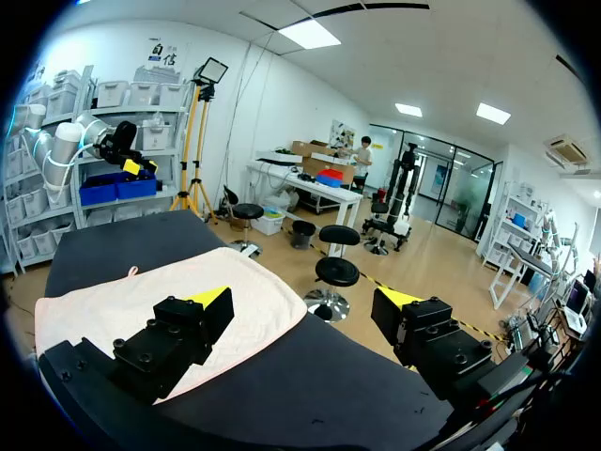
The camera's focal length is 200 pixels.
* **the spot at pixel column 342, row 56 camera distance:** 1.83m
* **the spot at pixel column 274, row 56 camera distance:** 1.96m
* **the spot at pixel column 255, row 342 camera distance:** 0.32m
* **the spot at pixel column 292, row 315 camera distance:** 0.40m
